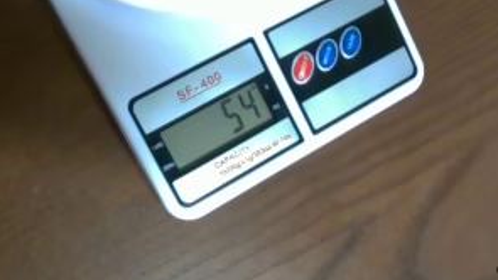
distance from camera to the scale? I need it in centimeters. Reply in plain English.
Roughly 25.5 centimeters.
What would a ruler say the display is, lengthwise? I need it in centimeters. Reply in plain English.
5.1 centimeters end to end.
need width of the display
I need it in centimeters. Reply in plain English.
About 1.9 centimeters.
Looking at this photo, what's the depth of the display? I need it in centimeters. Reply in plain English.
The camera is 25.5 centimeters from the display.
